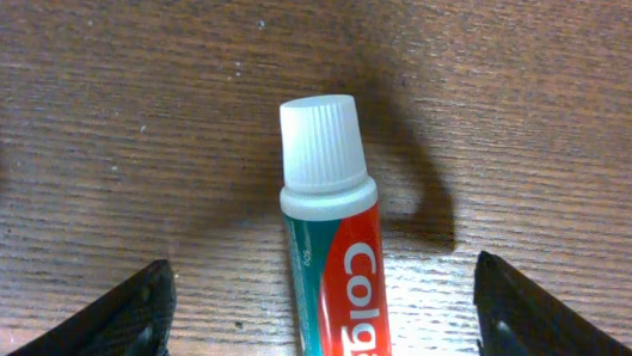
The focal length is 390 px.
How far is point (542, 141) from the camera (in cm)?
10.4
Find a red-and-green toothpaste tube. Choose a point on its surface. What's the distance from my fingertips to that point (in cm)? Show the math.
Where the fingertips would meet: at (308, 282), depth ≈ 9.5 cm
Red-and-green toothpaste tube: at (330, 210), depth ≈ 7.9 cm
Ahead = object depth - fingertip depth = 7.9 - 9.5 = -1.6 cm
Right of the fingertips ≈ 0.4 cm
Down from the fingertips ≈ -2.0 cm
Total distance = √(ahead² + right² + down²) = √((-1.6)² + 0.4² + (-2.0)²) = 2.6 cm
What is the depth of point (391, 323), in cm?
10.8
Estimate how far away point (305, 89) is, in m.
0.095
